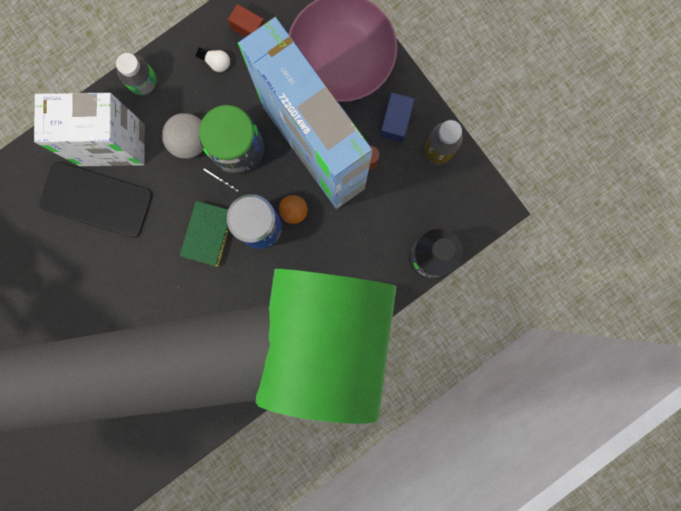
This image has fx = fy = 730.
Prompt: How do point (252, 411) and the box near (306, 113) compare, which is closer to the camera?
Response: the box near (306, 113)

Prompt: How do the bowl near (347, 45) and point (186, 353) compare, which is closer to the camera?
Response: point (186, 353)

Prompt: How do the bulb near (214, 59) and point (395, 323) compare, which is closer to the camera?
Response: the bulb near (214, 59)

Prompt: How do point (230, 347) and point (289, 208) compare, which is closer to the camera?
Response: point (230, 347)

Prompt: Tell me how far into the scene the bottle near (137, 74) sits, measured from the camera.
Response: 105.9 cm

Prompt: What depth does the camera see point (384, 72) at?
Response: 111.2 cm

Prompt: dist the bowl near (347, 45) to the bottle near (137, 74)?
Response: 32.0 cm

